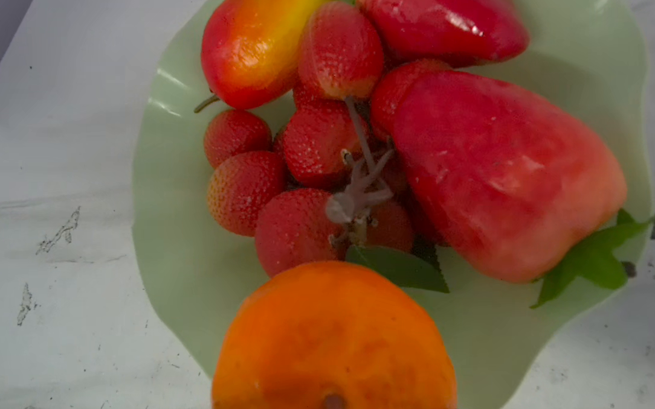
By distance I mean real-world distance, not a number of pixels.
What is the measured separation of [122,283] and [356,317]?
0.765 ft

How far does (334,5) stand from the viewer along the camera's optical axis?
0.545ft

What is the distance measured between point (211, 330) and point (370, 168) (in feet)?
0.324

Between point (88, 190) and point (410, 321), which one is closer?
point (410, 321)

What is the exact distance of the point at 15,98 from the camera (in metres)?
0.364

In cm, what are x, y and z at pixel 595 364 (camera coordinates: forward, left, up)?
(17.8, -11.8, -6.6)

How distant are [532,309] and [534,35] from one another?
10.8 centimetres

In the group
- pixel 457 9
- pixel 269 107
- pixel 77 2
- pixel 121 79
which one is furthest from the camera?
pixel 77 2

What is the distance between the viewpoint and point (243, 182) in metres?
0.183

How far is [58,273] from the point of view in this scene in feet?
0.974

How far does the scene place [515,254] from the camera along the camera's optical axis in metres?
0.125

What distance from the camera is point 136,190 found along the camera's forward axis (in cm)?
20.4

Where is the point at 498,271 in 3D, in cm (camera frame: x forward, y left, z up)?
(13.0, -5.5, -2.0)

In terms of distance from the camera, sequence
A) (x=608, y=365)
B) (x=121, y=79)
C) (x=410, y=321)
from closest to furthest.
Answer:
1. (x=410, y=321)
2. (x=608, y=365)
3. (x=121, y=79)

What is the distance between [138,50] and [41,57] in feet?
0.369

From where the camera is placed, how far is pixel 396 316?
0.317 ft

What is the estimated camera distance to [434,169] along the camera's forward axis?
0.438ft

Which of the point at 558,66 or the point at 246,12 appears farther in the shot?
the point at 246,12

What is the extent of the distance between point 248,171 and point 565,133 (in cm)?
12.5

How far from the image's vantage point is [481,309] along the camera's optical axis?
0.153m

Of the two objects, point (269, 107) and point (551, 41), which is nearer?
point (551, 41)

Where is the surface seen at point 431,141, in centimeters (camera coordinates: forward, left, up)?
(13.5, -3.4, 2.0)

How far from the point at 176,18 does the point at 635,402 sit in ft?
1.176
